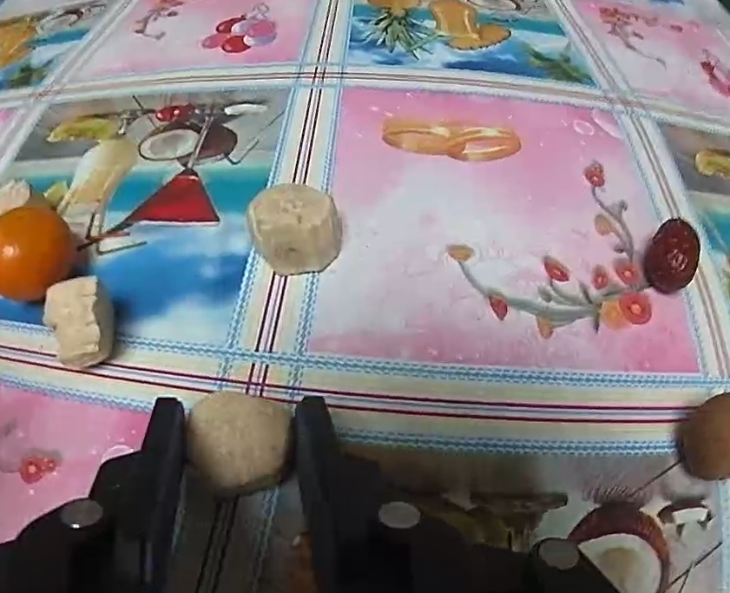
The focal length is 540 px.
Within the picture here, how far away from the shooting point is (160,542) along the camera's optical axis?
7.2 centimetres

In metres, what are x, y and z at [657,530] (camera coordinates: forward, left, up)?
(0.112, -0.078, -0.058)

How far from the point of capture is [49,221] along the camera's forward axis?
0.139m

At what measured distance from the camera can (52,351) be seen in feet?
0.451

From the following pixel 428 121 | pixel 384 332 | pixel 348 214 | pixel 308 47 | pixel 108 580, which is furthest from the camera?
pixel 308 47

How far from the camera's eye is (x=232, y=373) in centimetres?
13.7

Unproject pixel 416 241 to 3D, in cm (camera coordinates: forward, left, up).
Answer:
(16.5, -1.6, 1.7)

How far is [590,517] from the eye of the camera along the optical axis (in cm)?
11.5

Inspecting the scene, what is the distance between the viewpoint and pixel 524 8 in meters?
0.277

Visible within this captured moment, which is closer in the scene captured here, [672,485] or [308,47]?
[672,485]

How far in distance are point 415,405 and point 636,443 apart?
63 mm

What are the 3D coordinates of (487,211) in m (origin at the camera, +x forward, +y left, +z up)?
(0.173, -0.041, 0.027)

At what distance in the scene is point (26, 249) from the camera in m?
0.132

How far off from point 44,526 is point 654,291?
0.172m

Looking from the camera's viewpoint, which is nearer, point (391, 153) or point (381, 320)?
point (381, 320)

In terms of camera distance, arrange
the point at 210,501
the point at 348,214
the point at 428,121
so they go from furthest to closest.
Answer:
the point at 428,121, the point at 348,214, the point at 210,501

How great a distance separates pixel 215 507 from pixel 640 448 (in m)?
0.110

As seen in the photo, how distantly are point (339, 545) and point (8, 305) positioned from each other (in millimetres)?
138

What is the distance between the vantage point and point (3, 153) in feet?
0.642

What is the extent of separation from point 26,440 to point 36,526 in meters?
0.072

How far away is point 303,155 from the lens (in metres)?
0.188

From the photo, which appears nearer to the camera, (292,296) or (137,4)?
(292,296)

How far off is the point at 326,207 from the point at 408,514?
9.4 cm
